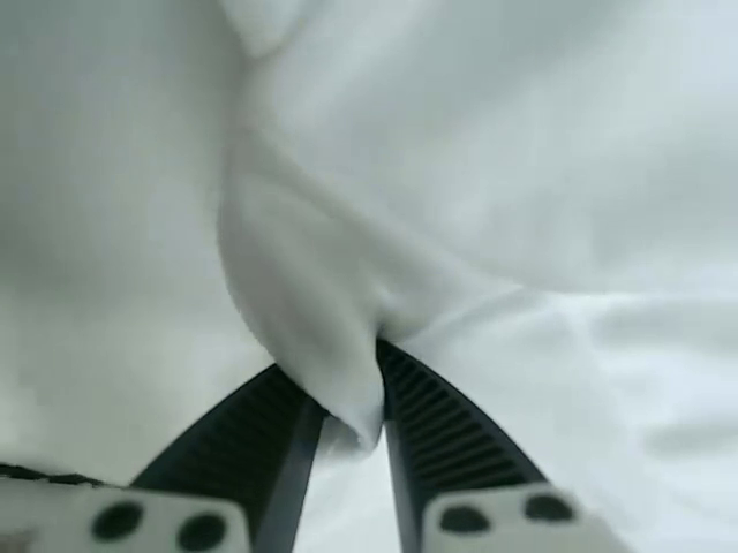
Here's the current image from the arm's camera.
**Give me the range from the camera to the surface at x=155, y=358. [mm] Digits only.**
132

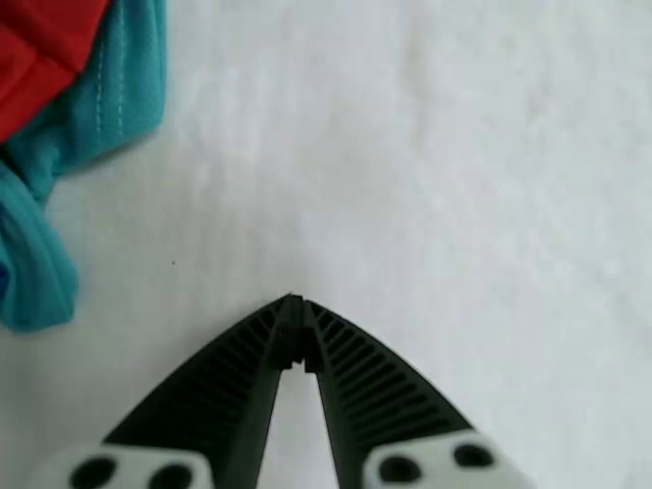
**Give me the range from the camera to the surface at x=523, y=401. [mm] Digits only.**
129

